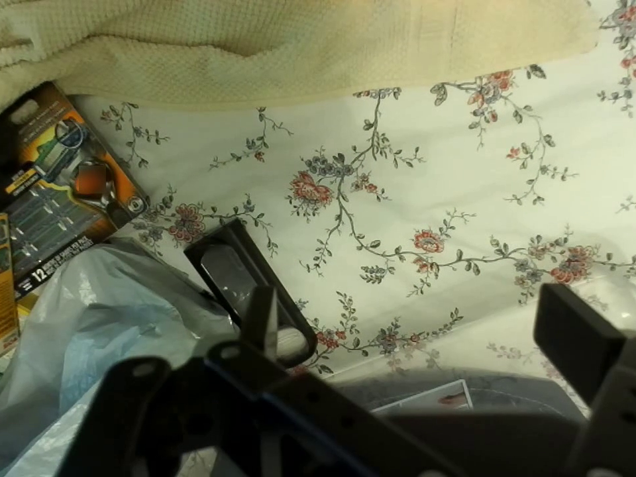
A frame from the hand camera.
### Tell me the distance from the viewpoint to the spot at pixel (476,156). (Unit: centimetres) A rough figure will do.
Looks like 39 centimetres.

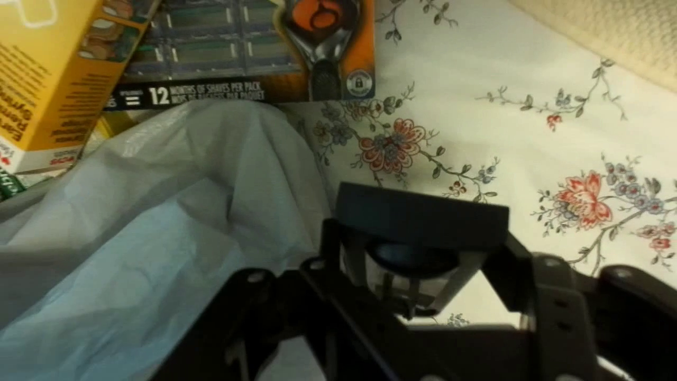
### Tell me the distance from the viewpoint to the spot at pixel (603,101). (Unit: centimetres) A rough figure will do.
Looks like 21 centimetres.

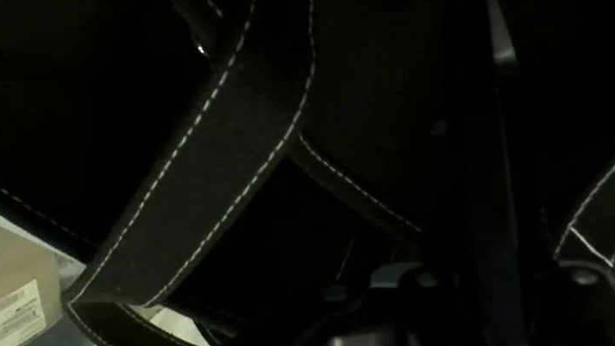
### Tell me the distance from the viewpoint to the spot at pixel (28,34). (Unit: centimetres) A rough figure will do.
Looks like 29 centimetres.

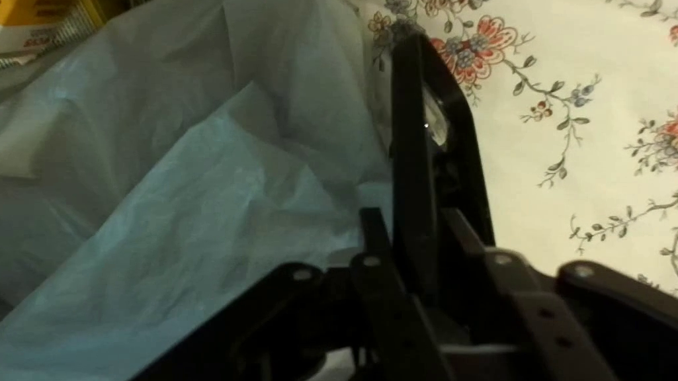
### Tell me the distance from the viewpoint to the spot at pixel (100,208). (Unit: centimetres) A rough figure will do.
Looks like 20 centimetres.

